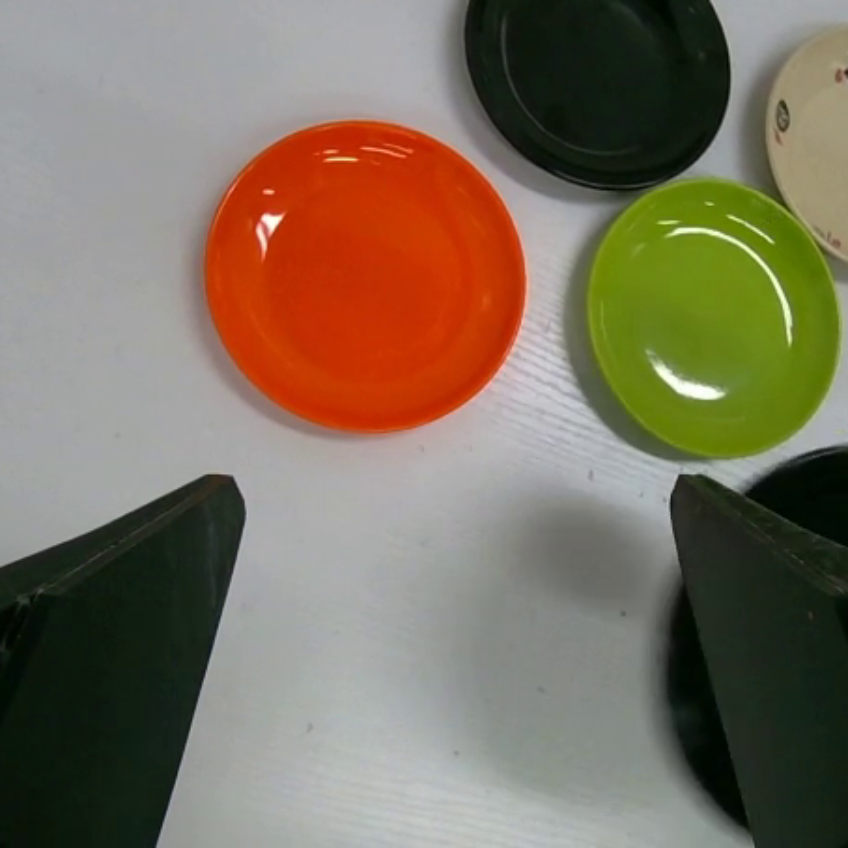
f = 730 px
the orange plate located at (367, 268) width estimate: 15.1 cm
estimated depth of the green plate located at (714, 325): 39.9 cm
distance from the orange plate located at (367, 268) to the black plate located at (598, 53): 17.7 cm
